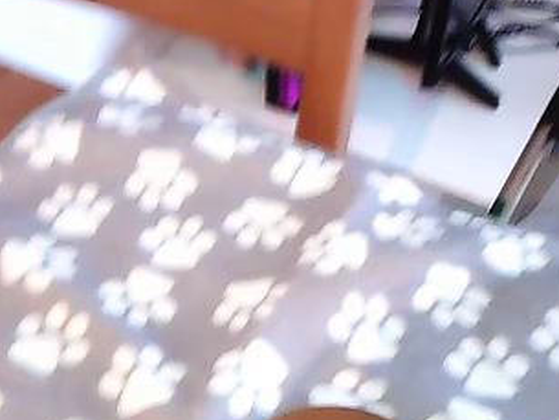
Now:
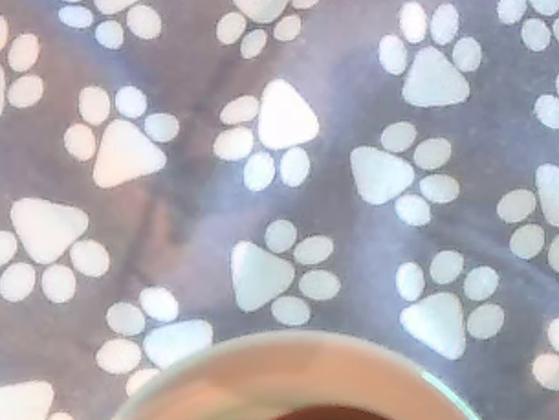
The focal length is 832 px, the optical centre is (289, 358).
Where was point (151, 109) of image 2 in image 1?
[164, 361]
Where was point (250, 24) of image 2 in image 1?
[237, 309]
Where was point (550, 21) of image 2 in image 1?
[453, 307]
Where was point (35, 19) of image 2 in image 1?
[87, 306]
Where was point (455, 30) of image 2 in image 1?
[384, 311]
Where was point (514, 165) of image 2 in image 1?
[431, 400]
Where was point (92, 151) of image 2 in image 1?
[118, 391]
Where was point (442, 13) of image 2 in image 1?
[374, 301]
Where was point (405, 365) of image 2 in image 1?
out of view
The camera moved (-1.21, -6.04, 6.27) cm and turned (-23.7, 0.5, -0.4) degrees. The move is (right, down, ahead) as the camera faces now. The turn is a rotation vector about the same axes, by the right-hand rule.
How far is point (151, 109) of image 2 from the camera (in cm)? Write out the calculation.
In image 1: (164, 361)
Lens distortion: small
Without the rotation = (164, 361) rotated by (23.7, -0.5, 0.4) degrees = (146, -5)
Parallax in y = -5 - 109 = -114 px
Pixels from centre = -5 - 358 = -363 px
Depth = (focal length × move down - pixels from centre × move ahead) / parallax = (832 × (-6.04) - (-363) × 6.27) / (-114) = (-5025.28 - (-2276.01)) / (-114) = -2749.27 / (-114) = 24.1 cm
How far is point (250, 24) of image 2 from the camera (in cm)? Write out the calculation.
In image 1: (237, 309)
Lens distortion: small
Without the rotation = (237, 309) rotated by (23.7, -0.5, 0.4) degrees = (225, -68)
Parallax in y = -68 - 24 = -92 px
Pixels from centre = -68 - 358 = -426 px
Depth = (focal length × move down - pixels from centre × move ahead) / parallax = (832 × (-6.04) - (-426) × 6.27) / (-92) = (-5025.28 - (-2671.02)) / (-92) = -2354.26 / (-92) = 25.6 cm
